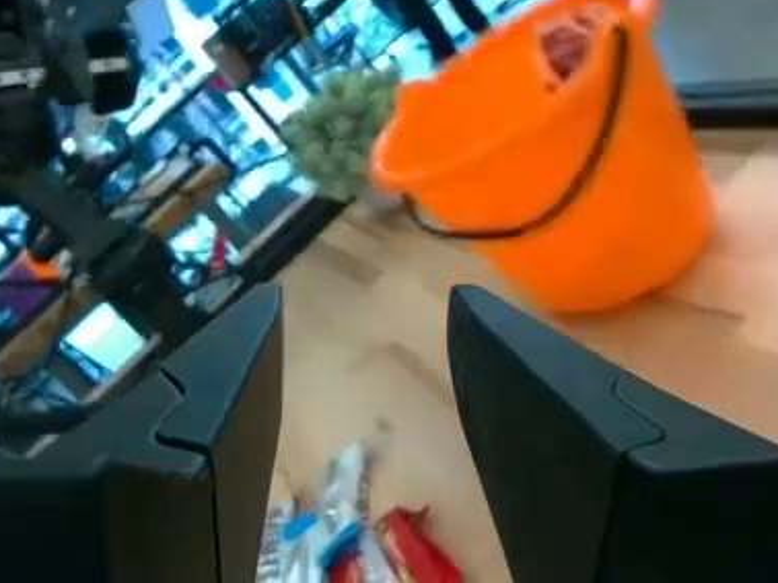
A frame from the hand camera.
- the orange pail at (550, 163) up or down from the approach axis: down
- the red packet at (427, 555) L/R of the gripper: right
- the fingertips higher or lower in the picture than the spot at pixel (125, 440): higher
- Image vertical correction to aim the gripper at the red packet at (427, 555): down
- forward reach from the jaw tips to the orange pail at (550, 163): 7.3 inches
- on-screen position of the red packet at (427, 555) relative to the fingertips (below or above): below
